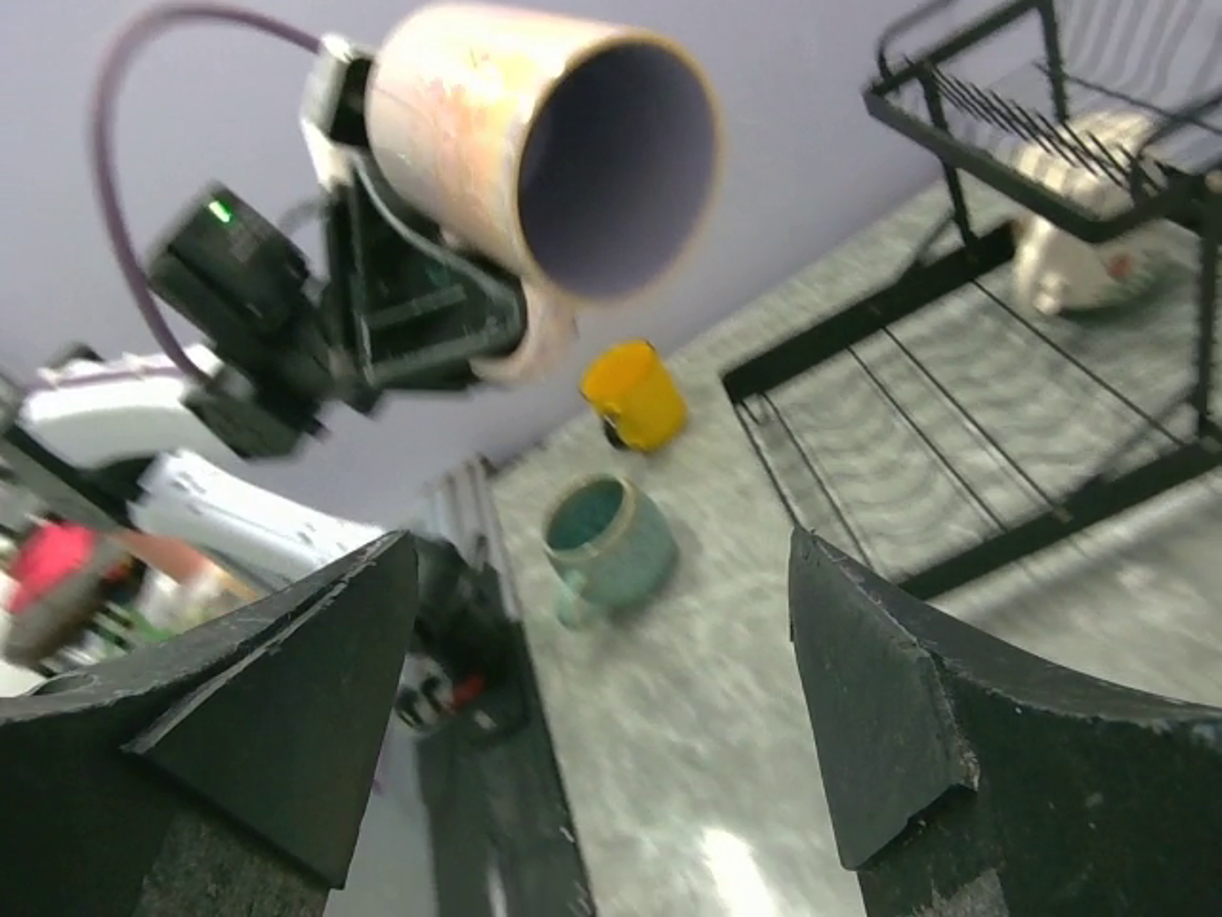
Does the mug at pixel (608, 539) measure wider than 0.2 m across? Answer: no
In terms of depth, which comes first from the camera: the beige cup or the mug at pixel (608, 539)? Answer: the beige cup
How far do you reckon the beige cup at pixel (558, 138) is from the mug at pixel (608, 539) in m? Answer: 0.372 m
